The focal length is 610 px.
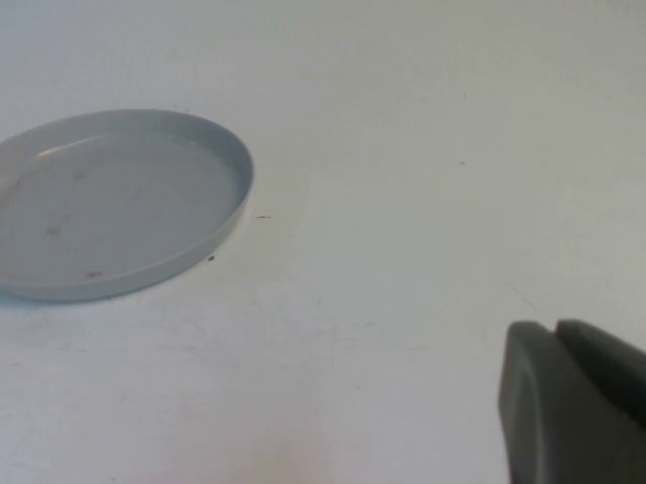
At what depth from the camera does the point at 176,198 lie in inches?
15.31

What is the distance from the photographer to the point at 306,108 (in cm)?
47.9

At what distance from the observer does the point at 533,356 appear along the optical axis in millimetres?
101

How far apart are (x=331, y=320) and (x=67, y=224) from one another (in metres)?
0.179

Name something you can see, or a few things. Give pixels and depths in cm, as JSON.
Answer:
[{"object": "grey-blue plate", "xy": [111, 206], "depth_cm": 38.5}]

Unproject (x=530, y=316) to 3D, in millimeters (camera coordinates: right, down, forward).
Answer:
(103, 30, 304)

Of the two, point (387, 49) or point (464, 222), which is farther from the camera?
point (387, 49)

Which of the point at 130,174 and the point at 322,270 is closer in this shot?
the point at 322,270

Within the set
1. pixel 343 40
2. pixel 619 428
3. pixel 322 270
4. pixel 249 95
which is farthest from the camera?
pixel 343 40

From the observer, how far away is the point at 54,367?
29.1 centimetres

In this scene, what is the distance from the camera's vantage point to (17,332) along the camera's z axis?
31.0 centimetres

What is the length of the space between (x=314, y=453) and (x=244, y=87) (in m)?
0.348

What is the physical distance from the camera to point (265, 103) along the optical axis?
489mm

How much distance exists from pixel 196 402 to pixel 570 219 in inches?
9.31

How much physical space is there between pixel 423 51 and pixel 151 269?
1.149ft

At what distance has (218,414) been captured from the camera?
10.52 inches

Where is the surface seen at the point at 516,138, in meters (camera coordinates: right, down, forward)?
(0.137, -0.082, 0.434)

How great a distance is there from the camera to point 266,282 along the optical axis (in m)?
0.330
